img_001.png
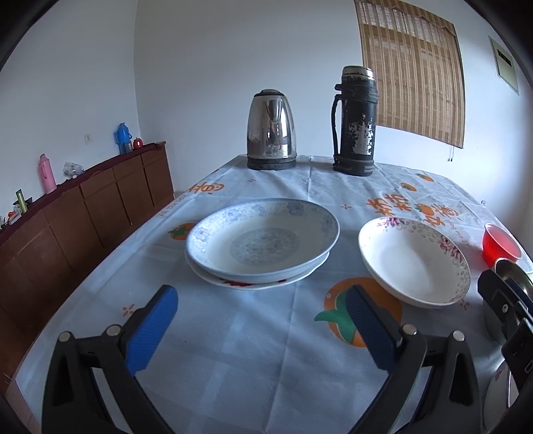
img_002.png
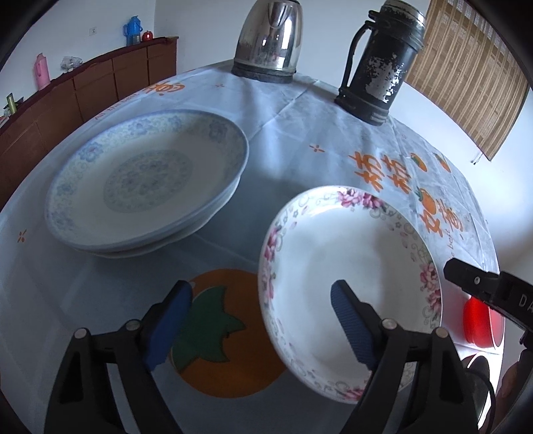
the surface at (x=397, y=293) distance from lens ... 151 millimeters
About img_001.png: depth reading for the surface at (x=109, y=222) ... 1544 millimeters
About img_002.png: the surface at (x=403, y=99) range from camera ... 1069 millimeters
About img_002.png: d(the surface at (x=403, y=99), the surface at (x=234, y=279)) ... 1822 millimeters
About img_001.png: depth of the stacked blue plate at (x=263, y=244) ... 252 millimeters
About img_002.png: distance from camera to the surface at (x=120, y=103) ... 252 millimeters
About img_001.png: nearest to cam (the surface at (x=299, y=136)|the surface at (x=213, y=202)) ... The surface at (x=213, y=202)
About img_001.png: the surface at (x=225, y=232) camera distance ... 281 millimeters
